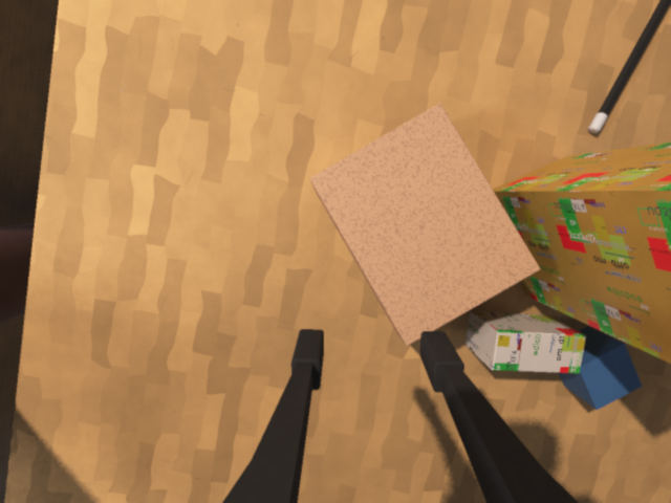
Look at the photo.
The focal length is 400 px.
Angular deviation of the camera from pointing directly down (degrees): 10
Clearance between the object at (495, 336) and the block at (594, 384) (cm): 0.5
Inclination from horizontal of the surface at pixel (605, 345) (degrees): 90
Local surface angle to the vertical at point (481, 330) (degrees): 0
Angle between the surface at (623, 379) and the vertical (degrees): 90
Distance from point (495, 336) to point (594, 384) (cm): 9.0
